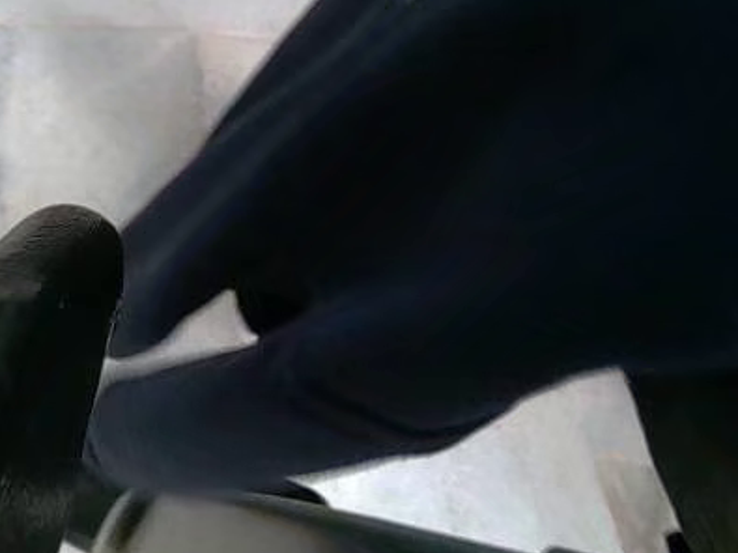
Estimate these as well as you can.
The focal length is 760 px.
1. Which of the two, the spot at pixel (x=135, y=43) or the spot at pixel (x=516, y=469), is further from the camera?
the spot at pixel (x=516, y=469)
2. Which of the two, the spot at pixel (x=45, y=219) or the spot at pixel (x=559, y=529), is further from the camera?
the spot at pixel (x=559, y=529)
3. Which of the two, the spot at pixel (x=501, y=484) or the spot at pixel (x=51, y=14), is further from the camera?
the spot at pixel (x=501, y=484)
